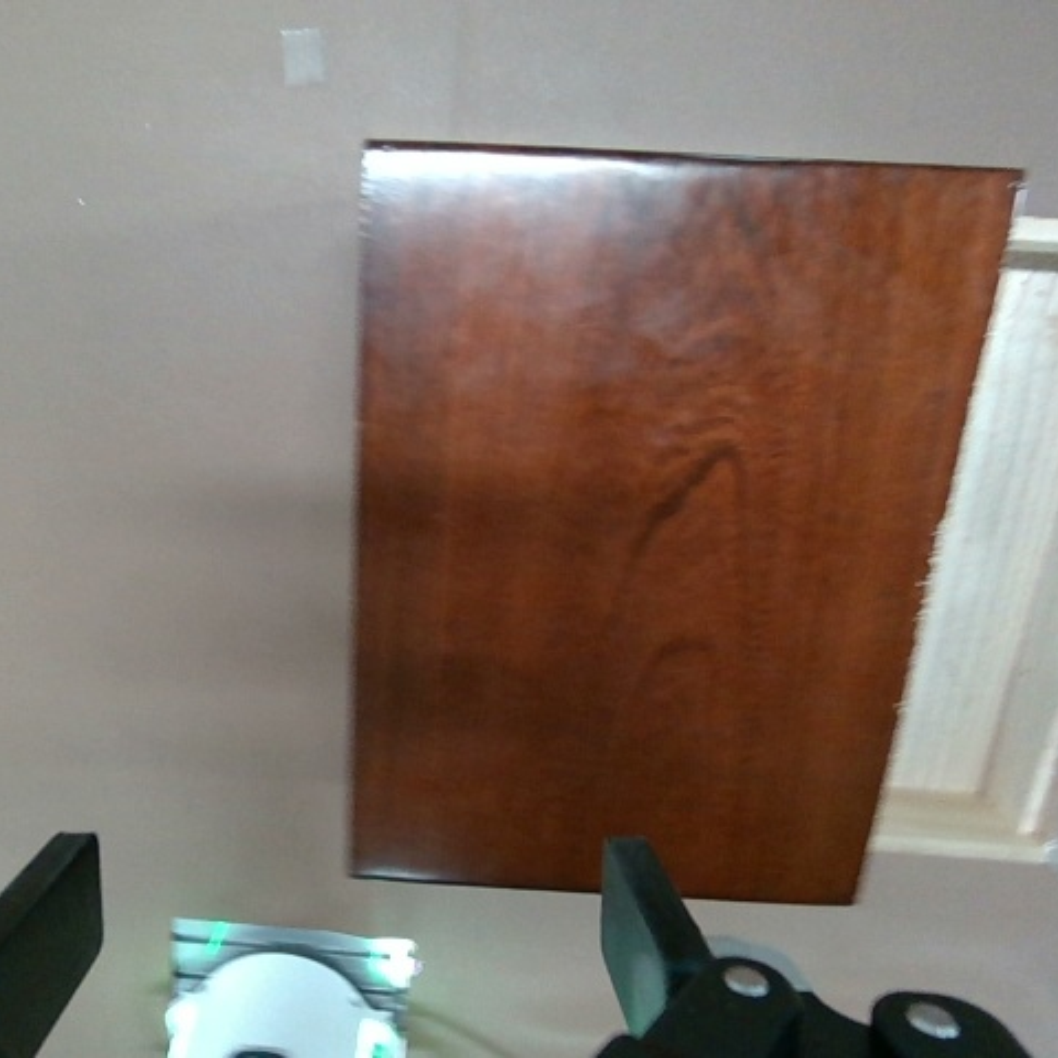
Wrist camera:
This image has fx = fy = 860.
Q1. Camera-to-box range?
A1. 37.0 cm

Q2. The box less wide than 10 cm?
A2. no

